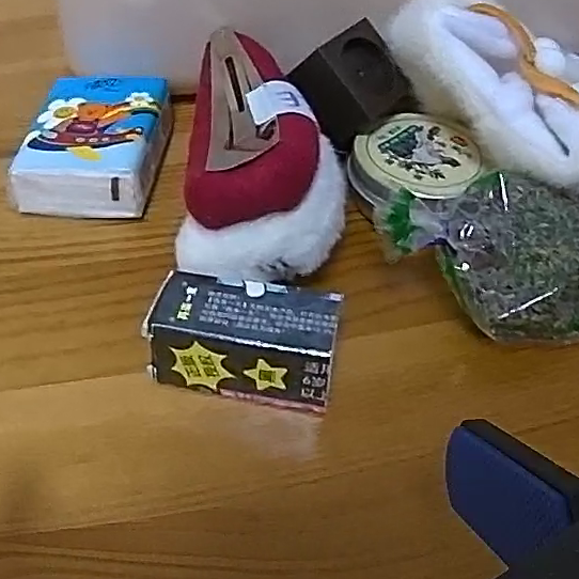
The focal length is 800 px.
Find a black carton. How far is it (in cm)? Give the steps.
Location: (245, 342)
Edges: (145, 324), (334, 355)
Size in pixels = √((334 - 145)² + (355 - 324)²) = 192 px
Actual size ≈ 5.2 cm
Depth = focal length × actual size / size in pixels = 800 × 5.2 / 192 = 21.7 cm
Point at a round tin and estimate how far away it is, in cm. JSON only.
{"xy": [416, 160], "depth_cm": 26.9}
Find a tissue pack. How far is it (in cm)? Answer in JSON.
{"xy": [93, 160], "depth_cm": 27.3}
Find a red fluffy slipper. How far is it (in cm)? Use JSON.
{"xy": [259, 180], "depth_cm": 22.7}
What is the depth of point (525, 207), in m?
0.230
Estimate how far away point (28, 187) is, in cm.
27.8
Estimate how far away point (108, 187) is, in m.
0.272
